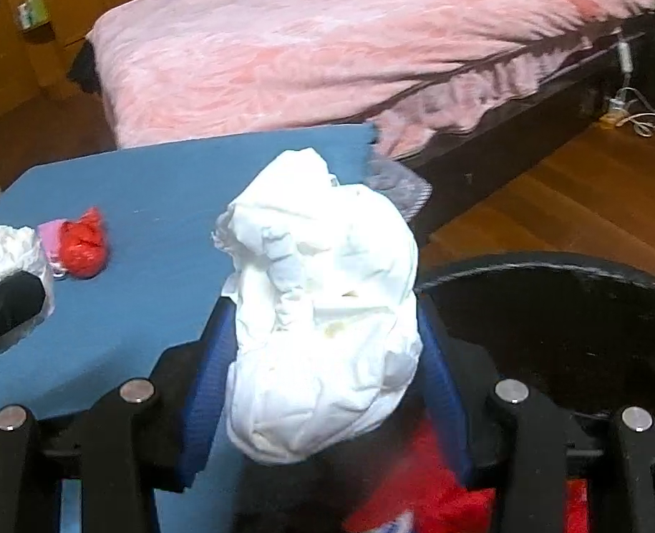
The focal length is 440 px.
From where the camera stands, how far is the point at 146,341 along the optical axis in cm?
33.3

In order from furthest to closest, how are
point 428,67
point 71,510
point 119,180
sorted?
point 428,67 > point 119,180 > point 71,510

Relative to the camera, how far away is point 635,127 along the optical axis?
125.1cm

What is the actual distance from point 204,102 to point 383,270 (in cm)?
69.1

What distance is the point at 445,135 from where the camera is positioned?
0.921 meters

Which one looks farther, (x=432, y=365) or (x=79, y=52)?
(x=79, y=52)

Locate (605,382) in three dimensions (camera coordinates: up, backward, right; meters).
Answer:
(-0.103, -0.297, 0.223)

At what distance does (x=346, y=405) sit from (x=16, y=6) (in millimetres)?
3552

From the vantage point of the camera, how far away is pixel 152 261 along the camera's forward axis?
401 mm

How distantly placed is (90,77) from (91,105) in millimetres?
932

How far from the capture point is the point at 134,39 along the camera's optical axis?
37.13 inches

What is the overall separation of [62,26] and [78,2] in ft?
0.651

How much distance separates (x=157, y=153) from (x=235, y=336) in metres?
0.530

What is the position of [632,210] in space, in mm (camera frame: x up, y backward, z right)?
(121, -995, 842)

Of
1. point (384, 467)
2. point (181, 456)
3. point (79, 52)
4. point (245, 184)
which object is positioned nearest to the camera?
point (181, 456)

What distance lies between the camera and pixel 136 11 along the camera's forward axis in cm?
137.3

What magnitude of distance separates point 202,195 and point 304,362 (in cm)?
40.4

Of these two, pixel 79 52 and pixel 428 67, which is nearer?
pixel 428 67

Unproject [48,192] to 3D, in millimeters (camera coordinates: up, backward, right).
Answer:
(95, -545, -411)

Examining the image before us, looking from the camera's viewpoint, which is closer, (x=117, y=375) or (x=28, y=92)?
(x=117, y=375)

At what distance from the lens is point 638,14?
3.639ft

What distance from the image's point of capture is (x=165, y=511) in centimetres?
22.7

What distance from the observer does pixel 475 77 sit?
895mm
